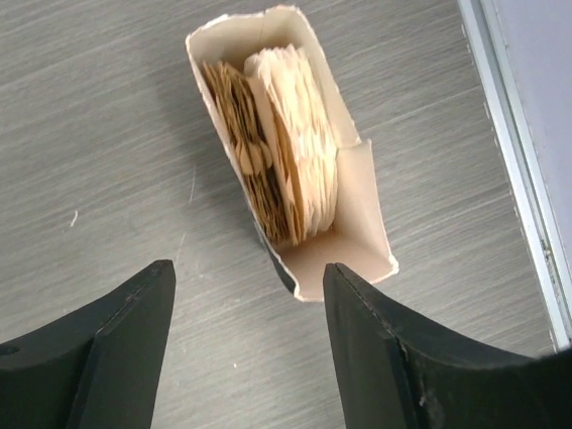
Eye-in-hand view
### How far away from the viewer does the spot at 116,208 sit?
Seen from the camera, the spot at 116,208 lies at a depth of 31.9 centimetres.

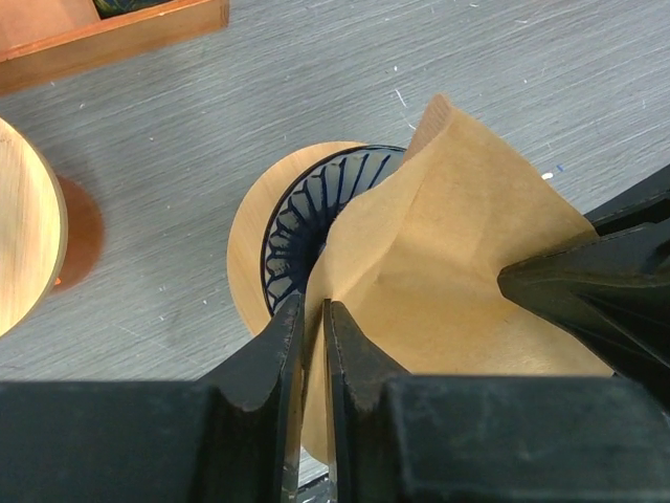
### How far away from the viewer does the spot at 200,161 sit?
Seen from the camera, the spot at 200,161 lies at a depth of 34.8 centimetres.

